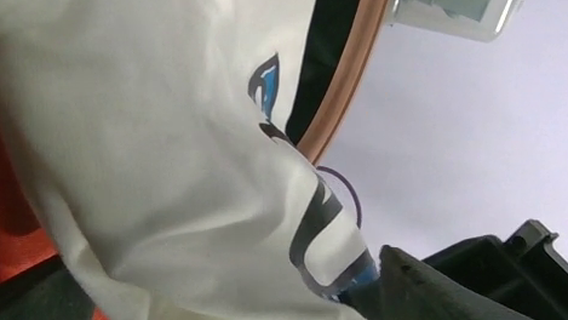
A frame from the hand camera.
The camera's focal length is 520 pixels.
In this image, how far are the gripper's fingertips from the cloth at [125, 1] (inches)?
3.0 inches
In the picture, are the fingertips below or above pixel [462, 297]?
above
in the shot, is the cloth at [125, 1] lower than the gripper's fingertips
no
